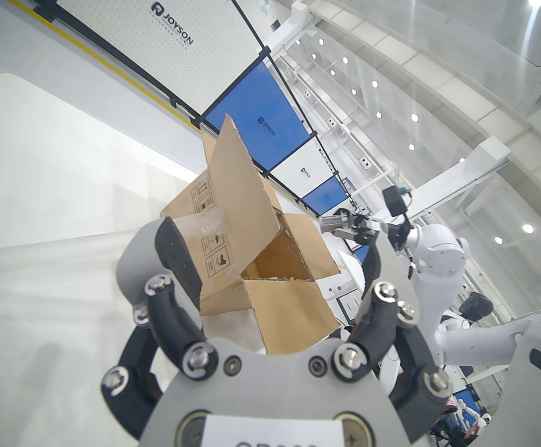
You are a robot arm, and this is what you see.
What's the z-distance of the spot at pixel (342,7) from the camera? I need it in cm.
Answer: 620.8 cm
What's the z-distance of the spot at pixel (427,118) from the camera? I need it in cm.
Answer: 573.2 cm
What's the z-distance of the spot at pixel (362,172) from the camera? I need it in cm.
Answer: 666.2 cm
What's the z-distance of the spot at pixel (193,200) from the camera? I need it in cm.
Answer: 39.4 cm
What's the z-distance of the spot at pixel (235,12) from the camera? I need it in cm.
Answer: 170.5 cm
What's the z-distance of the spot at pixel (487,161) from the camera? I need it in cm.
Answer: 484.1 cm
